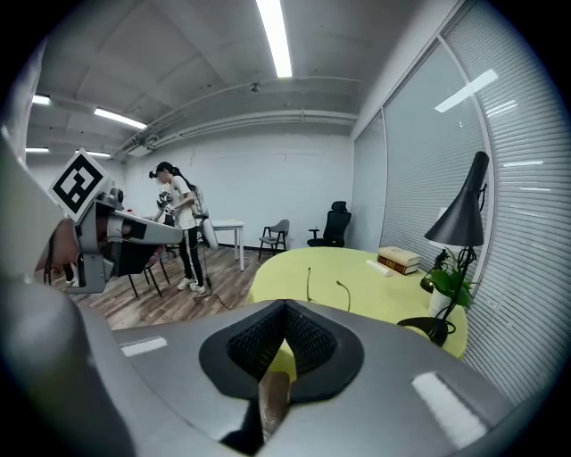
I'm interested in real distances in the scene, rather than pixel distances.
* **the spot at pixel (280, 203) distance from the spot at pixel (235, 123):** 1.90 metres.
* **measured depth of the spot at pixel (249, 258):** 2.60 metres.
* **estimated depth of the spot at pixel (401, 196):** 1.01 metres.
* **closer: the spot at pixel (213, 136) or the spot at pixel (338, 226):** The spot at pixel (338, 226).
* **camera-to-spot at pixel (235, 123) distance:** 2.20 metres.
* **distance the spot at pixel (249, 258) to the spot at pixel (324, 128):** 3.16 metres.
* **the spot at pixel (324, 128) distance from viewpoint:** 2.45 metres.
